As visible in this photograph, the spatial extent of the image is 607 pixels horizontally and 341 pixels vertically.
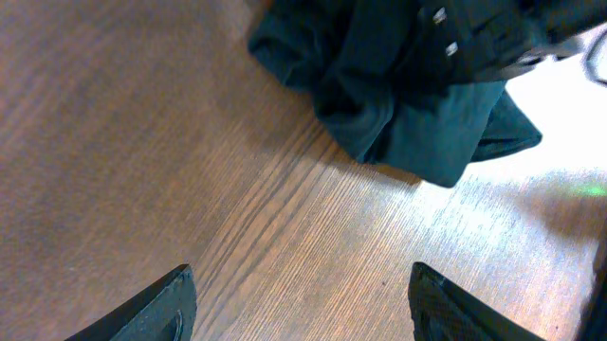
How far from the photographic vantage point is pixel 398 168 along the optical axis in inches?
9.05

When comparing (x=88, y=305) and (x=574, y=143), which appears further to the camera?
(x=574, y=143)

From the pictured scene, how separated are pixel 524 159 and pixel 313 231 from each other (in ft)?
0.727

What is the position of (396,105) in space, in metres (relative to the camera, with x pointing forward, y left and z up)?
(0.215, -0.065, 0.046)

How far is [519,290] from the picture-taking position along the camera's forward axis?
0.941 feet

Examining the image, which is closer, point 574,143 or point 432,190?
point 432,190

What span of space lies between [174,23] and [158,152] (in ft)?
0.287

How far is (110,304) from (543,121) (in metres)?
0.398

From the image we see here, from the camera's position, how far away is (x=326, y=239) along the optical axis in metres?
0.232

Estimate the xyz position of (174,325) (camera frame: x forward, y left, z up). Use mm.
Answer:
(81, 35, -41)

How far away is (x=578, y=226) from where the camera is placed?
31.3cm

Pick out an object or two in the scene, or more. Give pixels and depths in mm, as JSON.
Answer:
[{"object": "T-shirt", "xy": [398, 105], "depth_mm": 215}]

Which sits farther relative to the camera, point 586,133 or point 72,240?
point 586,133

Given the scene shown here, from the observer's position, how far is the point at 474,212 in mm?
274

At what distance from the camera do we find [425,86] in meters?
0.206

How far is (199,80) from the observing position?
0.684ft

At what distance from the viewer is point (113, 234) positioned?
0.190 m

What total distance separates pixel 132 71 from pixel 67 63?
0.035m
